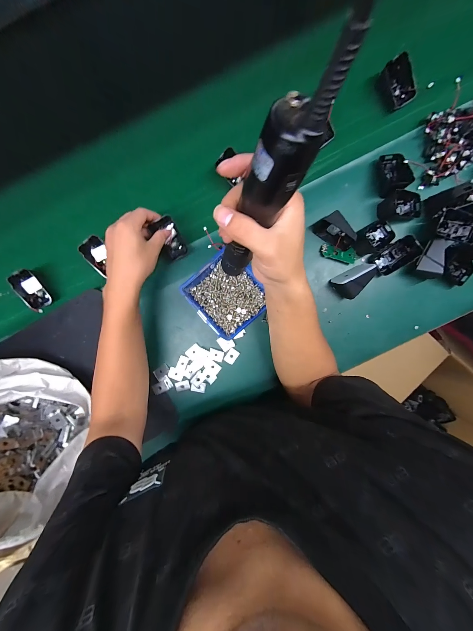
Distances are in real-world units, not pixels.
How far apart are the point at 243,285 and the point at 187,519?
307 mm

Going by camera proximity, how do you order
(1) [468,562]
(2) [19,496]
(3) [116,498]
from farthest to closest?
1. (2) [19,496]
2. (3) [116,498]
3. (1) [468,562]

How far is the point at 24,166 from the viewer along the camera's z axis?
2.347 feet

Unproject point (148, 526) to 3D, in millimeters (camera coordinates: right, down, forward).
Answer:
(-75, 180, 198)

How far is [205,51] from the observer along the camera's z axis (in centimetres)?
73.6

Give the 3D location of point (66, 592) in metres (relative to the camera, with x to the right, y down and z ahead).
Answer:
(-0.123, 0.201, 0.168)

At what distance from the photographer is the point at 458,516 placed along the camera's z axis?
0.495 ft

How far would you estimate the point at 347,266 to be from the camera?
17.18 inches

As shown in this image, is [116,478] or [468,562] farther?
[116,478]

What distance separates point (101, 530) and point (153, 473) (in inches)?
2.44

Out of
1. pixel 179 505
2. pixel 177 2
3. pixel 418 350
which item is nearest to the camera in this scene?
pixel 179 505

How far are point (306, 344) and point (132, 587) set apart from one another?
27.1cm

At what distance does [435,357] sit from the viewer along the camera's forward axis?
544 millimetres

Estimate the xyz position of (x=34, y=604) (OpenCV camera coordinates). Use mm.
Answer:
(-144, 205, 165)

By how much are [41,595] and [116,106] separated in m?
1.15

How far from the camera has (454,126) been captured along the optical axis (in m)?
0.39

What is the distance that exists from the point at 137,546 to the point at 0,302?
0.50 m

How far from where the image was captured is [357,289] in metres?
0.40

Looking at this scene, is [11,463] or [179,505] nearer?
[179,505]

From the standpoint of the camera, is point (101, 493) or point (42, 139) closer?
point (101, 493)

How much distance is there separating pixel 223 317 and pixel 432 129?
488 mm

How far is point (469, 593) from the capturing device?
0.434ft

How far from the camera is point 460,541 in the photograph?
14.4 centimetres
